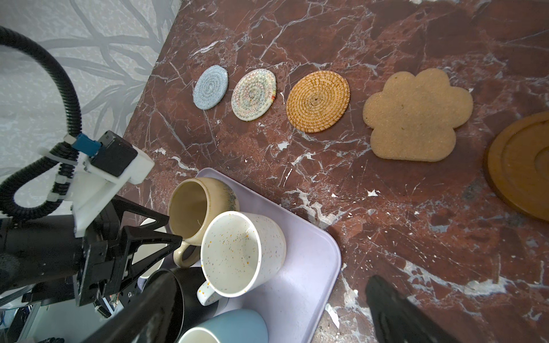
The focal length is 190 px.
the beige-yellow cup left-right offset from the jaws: Left by 0.119 m.
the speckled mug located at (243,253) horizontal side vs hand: Left.
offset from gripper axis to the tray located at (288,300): Right by 0.033 m, down by 0.189 m.
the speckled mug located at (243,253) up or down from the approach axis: Down.
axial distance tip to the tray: 0.107 m.
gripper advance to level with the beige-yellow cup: 0.206 m.
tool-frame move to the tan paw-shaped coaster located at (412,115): Right by 0.197 m, up by 0.036 m, forward by 0.198 m.
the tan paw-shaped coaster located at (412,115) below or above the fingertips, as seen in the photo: Above.
